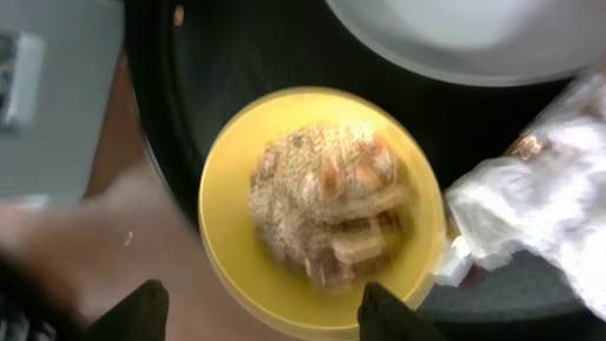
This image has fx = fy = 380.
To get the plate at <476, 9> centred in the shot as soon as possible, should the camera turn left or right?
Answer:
right
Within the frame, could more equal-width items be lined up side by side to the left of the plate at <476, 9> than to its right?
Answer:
yes
